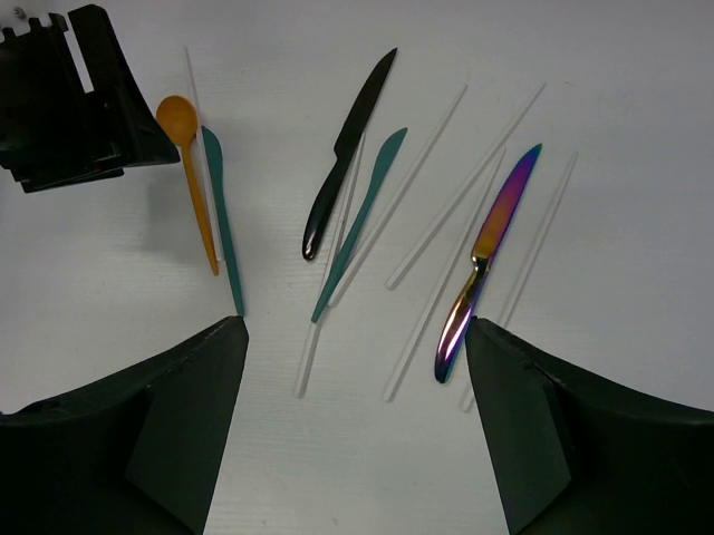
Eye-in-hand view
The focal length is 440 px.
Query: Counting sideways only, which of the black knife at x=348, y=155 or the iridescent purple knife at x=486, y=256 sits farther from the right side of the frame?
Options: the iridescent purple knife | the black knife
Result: the black knife
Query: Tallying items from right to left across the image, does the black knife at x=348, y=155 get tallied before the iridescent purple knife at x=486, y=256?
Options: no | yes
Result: no
